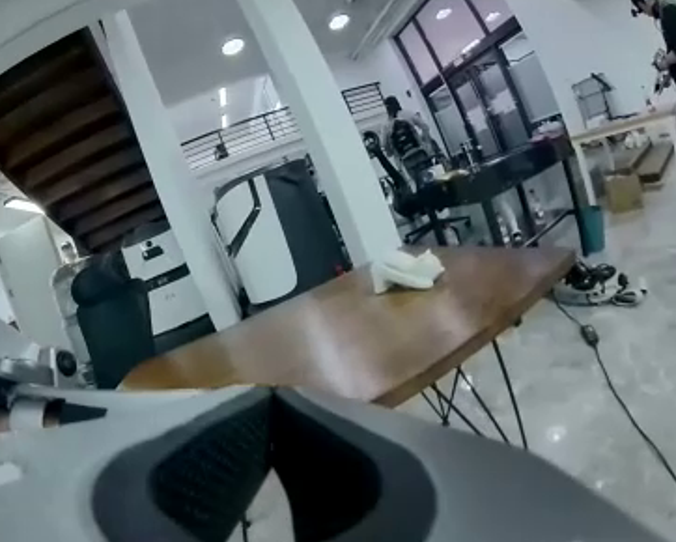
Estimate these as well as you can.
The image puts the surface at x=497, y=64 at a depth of 4.64 m.
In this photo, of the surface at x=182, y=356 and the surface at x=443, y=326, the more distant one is the surface at x=182, y=356.
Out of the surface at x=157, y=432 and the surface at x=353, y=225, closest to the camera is the surface at x=157, y=432.
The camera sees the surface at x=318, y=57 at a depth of 1.23 m.
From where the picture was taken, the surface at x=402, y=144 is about 3.02 m away.
